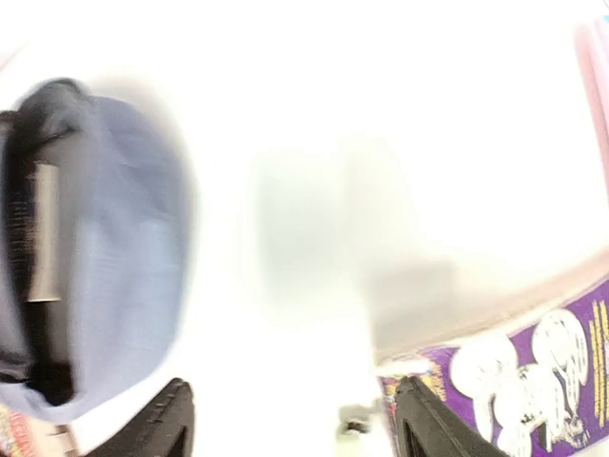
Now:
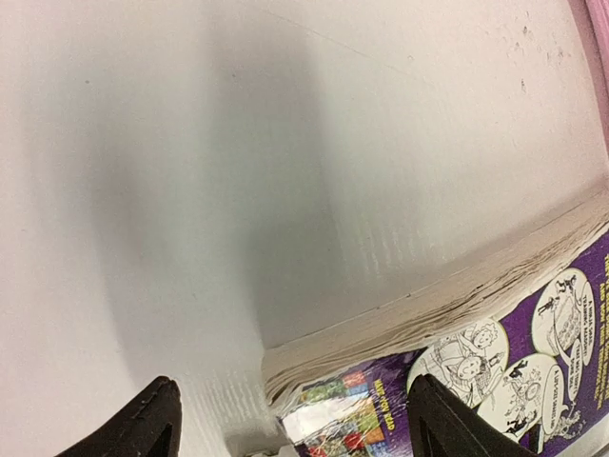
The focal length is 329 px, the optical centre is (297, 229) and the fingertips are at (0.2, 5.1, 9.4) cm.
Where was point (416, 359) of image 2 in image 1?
[454, 354]
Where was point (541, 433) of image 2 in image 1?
[548, 433]
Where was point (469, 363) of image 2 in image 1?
[490, 363]
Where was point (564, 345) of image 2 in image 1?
[559, 361]
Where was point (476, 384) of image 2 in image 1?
[496, 379]
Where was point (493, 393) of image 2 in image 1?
[506, 388]
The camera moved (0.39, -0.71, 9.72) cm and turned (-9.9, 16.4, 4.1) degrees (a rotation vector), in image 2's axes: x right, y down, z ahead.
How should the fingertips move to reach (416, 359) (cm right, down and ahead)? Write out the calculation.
Same point in image 1: (454, 354)
Lens distortion: too large to triangulate
Depth by eye ≈ 9.7 cm
Right of the camera ≈ 3.9 cm
Down from the camera ≈ 4.3 cm
From the fingertips = (right, down, depth) - fingertips = (3.9, 4.3, 9.7) - (0.2, 5.1, 9.4) = (3.7, -0.8, 0.3) cm
Between the fingers? maybe
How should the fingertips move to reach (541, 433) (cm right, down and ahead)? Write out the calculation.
Same point in image 1: (548, 433)
Lens distortion: too large to triangulate
Depth by eye ≈ 10.5 cm
Right of the camera ≈ 11.7 cm
Down from the camera ≈ 9.8 cm
From the fingertips = (right, down, depth) - fingertips = (11.7, 9.8, 10.5) - (0.2, 5.1, 9.4) = (11.5, 4.7, 1.1) cm
Between the fingers? no
